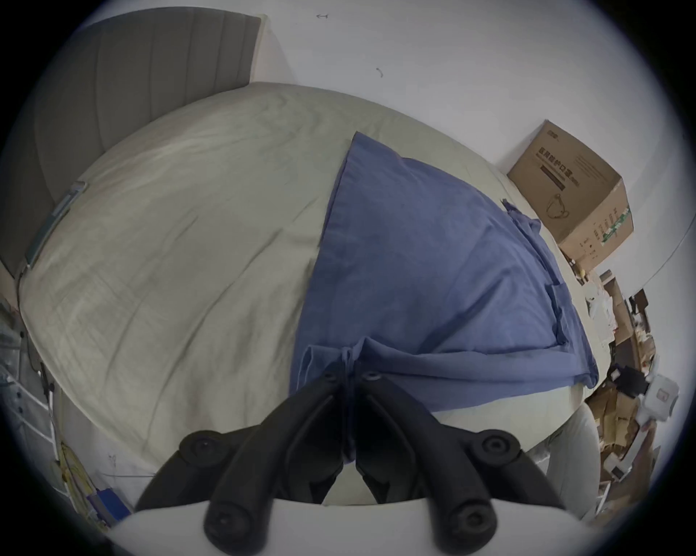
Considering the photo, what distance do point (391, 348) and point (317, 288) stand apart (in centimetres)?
7.1

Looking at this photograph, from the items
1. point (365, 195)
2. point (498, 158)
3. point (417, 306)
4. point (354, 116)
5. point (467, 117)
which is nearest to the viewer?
point (417, 306)

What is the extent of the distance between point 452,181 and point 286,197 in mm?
298

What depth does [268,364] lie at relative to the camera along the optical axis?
0.118 m

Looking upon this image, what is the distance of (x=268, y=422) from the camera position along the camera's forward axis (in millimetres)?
55

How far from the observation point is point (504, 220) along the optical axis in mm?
320

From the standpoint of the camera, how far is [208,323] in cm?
11.7

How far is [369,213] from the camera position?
21.2 centimetres

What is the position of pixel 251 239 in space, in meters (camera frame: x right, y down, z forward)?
(-0.081, -0.033, 0.159)

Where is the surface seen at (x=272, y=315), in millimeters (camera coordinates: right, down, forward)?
(-52, 25, 134)

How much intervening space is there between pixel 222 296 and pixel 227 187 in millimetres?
128

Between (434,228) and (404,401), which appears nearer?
(404,401)

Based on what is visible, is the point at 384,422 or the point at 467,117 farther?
the point at 467,117

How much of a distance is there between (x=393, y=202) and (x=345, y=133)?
8.96 inches

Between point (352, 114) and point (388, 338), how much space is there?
1.947ft

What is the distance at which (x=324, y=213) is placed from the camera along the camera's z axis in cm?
19.8

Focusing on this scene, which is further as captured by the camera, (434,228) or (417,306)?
(434,228)

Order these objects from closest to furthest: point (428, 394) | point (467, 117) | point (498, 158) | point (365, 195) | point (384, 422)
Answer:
1. point (384, 422)
2. point (428, 394)
3. point (365, 195)
4. point (467, 117)
5. point (498, 158)

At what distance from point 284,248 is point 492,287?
0.768ft

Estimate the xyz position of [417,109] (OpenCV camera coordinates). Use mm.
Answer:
(328, -815, 731)

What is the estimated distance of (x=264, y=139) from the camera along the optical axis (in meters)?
0.254

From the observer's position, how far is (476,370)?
15.3cm

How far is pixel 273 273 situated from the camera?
0.150 metres
